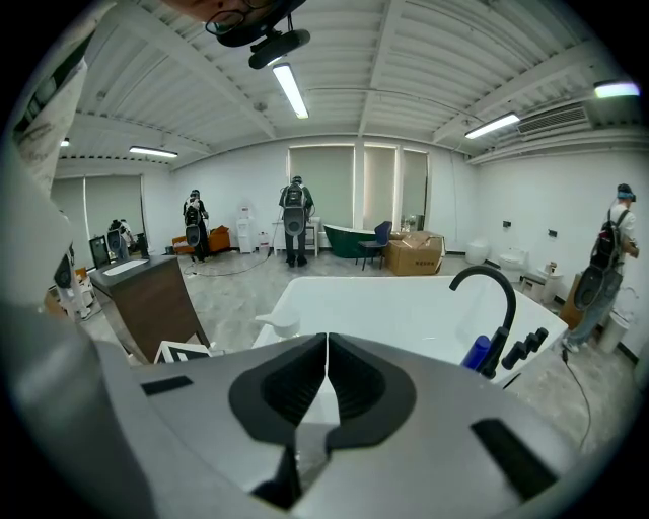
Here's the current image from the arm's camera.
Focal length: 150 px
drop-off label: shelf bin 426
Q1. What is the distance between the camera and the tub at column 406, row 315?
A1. 0.69 m

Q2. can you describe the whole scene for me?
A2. it's a large white room with a ribbed ceiling, bright strip lights and tall windows with shades. a white bathtub with a black faucet sits just past the gripper, and there's a green tub, a dark blue chair and a cardboard box further back. a few people with backpacks are standing around the room, and cables run across the grey floor.

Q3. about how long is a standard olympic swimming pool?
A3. an olympic swimming pool is 50 meters long.

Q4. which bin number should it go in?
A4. bin 426

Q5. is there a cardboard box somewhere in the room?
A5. yes, there's one

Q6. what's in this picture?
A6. a fisheye view from a gripper in a white room with a big white bathtub, a black faucet and several people wearing backpack gear.

